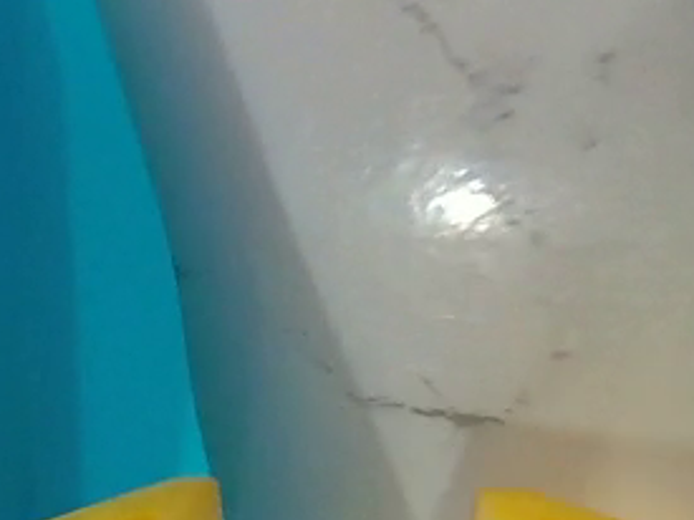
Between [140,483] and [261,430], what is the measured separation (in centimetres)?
2.2

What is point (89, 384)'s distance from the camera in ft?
0.45

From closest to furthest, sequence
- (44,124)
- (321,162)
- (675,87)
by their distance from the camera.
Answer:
(675,87), (321,162), (44,124)

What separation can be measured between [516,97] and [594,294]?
20 millimetres

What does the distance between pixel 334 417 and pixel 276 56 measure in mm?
42

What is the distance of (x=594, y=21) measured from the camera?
91mm

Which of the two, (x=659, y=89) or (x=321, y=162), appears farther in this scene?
(x=321, y=162)

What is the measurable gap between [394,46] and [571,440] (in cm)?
4.4

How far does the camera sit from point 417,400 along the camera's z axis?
0.354 ft

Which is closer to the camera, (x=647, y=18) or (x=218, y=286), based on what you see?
(x=647, y=18)

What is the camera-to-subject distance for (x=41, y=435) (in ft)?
0.47

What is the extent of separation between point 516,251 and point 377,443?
0.092 ft

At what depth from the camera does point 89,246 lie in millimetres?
135

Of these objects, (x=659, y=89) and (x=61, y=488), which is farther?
(x=61, y=488)

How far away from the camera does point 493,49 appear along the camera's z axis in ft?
0.32

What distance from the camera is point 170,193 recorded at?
0.13 metres

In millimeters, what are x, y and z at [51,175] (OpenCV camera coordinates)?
(-41, -12, 138)

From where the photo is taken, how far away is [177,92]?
0.12 m

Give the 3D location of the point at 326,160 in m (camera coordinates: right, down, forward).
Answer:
(-0.002, -0.011, 0.112)

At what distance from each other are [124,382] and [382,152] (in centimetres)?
5.0

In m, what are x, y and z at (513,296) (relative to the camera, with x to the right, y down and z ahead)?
(0.016, 0.003, 0.100)

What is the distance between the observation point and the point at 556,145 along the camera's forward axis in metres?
0.10

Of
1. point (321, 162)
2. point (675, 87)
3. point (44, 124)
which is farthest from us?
point (44, 124)
